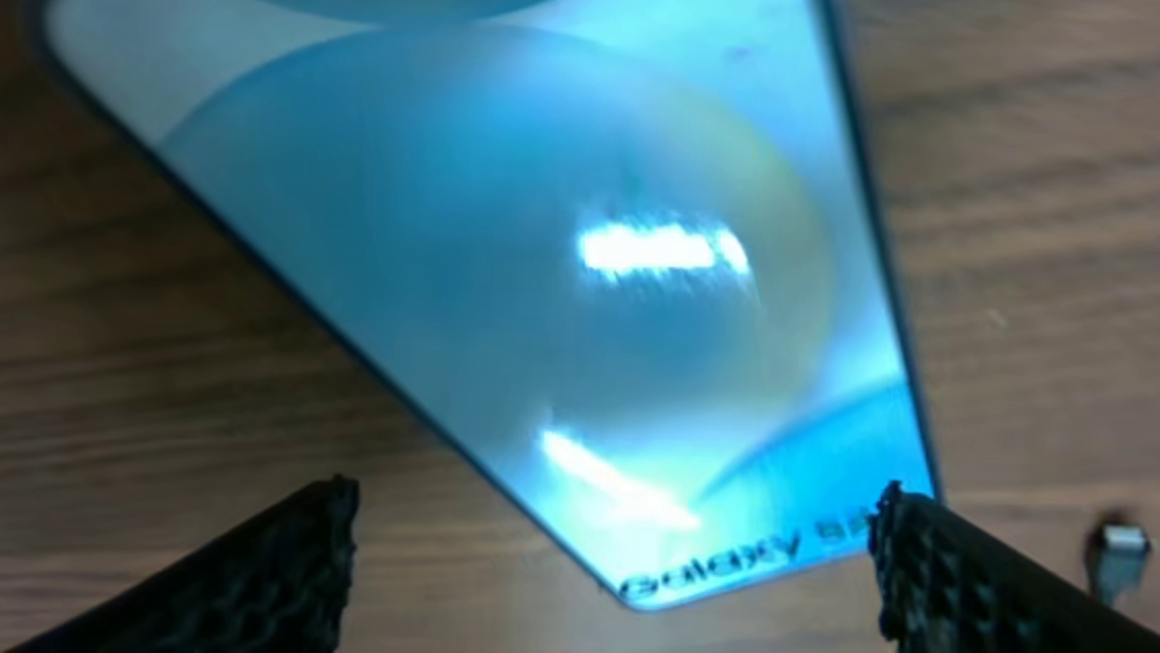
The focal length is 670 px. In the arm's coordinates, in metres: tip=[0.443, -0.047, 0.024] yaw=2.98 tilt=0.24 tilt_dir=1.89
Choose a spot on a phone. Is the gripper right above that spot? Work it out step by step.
Phone: at (501, 111)
Where the gripper would land: (607, 432)
Offset right in the image ≈ -0.011 m
Offset up in the image ≈ 0.056 m
Image right, in the arm's axes = (cos(yaw), sin(yaw)) = (cos(2.98), sin(2.98)) = (-0.987, 0.161)
Image up, in the arm's axes = (-sin(yaw), cos(yaw)) = (-0.161, -0.987)
Move = offset right × image right + offset up × image up = -0.011 × (-0.987, 0.161) + 0.056 × (-0.161, -0.987) = (0.002, -0.057) m
Target = tip + move = (0.443, -0.047) + (0.002, -0.057) = (0.445, -0.104) m
Length of the move = √(0.002² + (-0.057)²) = 0.057 m
Lined up (within 0.02 m)? 0.057 ≥ 0.02, so no
